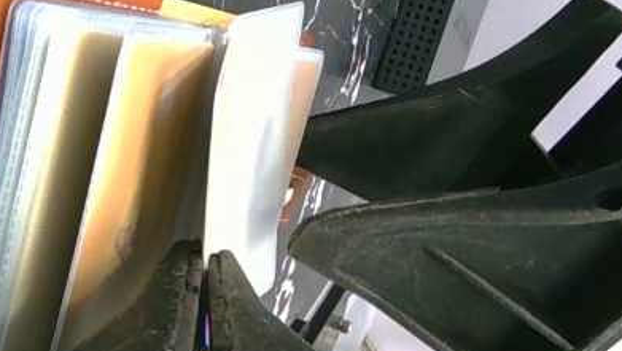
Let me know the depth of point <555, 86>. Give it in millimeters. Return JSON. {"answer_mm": 246}
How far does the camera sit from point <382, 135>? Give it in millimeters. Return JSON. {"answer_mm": 246}
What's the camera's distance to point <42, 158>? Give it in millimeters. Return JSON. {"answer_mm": 99}
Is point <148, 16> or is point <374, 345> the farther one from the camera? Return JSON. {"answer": "point <374, 345>"}
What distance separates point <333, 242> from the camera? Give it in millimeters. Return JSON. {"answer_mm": 190}
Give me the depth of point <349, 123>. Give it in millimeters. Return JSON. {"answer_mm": 243}
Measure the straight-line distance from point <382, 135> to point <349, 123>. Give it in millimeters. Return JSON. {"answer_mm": 13}
